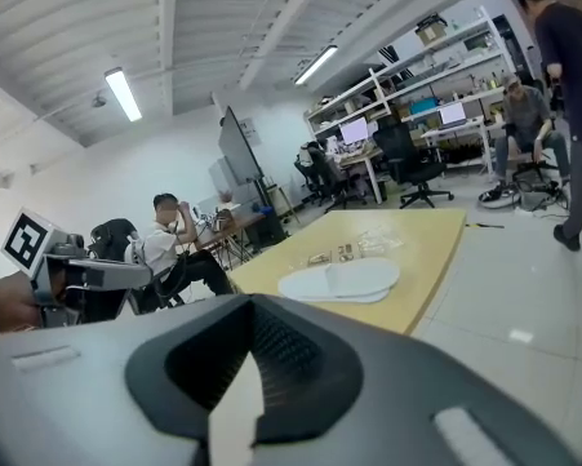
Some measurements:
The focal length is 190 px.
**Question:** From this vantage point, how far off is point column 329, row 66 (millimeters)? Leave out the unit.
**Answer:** 3353

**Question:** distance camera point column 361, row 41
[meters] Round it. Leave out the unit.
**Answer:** 2.56

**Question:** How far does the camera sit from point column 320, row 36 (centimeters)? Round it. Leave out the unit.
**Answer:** 241

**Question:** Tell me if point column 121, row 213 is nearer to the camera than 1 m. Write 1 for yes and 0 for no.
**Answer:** 0

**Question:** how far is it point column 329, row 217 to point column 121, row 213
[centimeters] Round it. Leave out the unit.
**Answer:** 333

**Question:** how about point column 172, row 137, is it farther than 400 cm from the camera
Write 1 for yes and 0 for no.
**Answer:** 0

